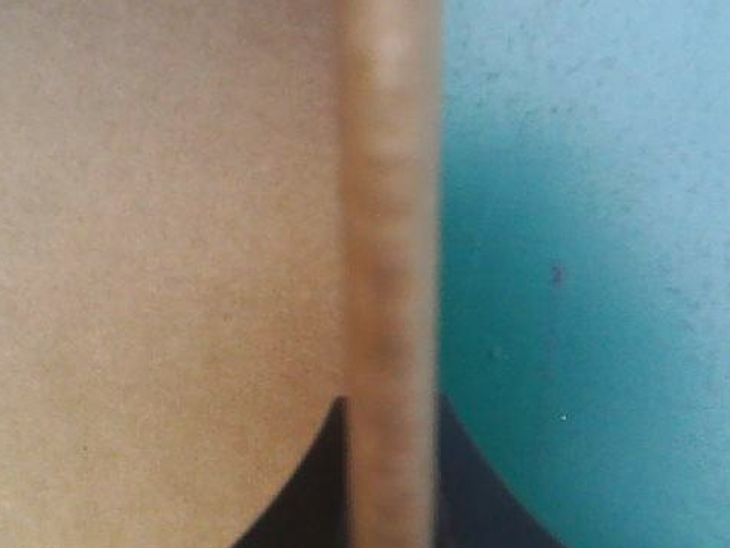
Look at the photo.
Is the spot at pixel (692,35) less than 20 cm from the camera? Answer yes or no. no
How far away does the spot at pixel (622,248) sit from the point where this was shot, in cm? 26.9 cm
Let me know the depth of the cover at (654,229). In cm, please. 26.5 cm
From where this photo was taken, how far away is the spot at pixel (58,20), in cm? 14.0 cm
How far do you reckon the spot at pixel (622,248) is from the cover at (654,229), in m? 0.013 m
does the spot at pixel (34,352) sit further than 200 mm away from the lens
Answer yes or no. no
